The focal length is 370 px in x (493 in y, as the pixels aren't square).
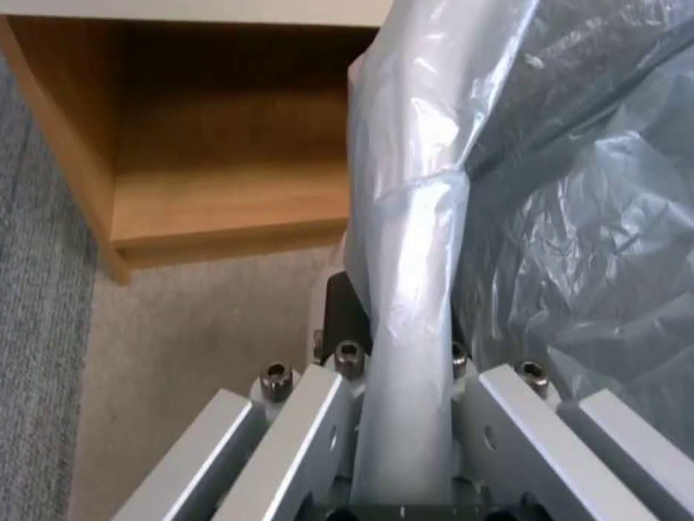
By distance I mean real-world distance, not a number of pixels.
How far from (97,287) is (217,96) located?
0.249m

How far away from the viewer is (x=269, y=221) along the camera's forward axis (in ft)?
1.510

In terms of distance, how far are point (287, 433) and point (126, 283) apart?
463 millimetres

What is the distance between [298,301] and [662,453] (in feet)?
1.463

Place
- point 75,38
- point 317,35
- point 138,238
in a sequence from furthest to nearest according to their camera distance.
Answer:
point 317,35 → point 138,238 → point 75,38

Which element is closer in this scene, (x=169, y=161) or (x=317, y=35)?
(x=169, y=161)

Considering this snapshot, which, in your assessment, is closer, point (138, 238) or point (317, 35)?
point (138, 238)

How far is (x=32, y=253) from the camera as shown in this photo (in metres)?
0.457

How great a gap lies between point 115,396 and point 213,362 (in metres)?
0.106

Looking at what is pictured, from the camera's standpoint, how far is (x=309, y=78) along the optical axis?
58.3cm

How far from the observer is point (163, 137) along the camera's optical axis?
0.481m

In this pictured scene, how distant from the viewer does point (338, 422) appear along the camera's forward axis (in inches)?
3.62

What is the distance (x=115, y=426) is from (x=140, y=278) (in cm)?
13.8

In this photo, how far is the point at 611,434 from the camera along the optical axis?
0.246 feet

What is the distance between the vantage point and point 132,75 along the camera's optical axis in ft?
1.687

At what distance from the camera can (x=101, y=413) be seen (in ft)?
1.319

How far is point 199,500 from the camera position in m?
0.072

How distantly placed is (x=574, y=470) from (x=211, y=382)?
1.400 feet

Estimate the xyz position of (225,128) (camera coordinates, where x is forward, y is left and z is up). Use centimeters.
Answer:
(50.9, 16.9, 13.8)

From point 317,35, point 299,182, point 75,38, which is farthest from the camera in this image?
point 317,35

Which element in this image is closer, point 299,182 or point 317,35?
point 299,182

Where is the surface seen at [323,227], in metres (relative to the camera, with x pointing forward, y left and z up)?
(0.498, 0.033, 0.034)

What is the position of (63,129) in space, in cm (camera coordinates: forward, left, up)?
(30.7, 23.9, 8.3)
